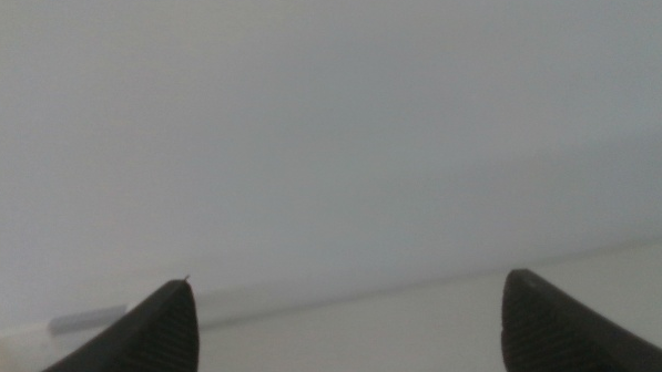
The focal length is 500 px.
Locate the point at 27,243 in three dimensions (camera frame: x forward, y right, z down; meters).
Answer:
(0.567, -0.340, 0.064)

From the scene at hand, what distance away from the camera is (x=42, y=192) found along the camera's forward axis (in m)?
0.54

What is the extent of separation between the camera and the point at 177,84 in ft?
1.67

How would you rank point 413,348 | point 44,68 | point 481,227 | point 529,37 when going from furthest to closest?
point 481,227 > point 413,348 > point 529,37 > point 44,68

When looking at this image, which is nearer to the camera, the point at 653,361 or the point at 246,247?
the point at 653,361

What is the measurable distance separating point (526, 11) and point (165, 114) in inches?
15.42

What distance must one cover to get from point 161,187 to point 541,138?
45.8 cm

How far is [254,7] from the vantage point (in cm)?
48.0

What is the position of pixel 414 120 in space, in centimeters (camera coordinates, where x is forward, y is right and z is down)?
(57.6, 9.5, -7.6)

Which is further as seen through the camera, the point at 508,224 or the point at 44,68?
the point at 508,224

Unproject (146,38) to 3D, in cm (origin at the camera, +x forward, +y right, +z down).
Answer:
(47.9, -17.5, -14.1)

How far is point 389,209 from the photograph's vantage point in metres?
0.64

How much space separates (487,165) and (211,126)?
33.9 centimetres

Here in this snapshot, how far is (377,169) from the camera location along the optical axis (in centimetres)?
60.3

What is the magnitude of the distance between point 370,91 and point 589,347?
48.1 cm

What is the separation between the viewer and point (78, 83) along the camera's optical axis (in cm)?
48.9

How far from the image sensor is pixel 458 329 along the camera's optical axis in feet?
2.08

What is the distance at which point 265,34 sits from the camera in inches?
19.50

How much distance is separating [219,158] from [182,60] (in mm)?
115

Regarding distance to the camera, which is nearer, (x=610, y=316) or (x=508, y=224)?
(x=610, y=316)

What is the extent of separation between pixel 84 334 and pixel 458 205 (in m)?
0.46

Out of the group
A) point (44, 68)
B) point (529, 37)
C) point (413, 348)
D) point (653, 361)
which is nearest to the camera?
point (653, 361)

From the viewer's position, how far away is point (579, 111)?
0.61m
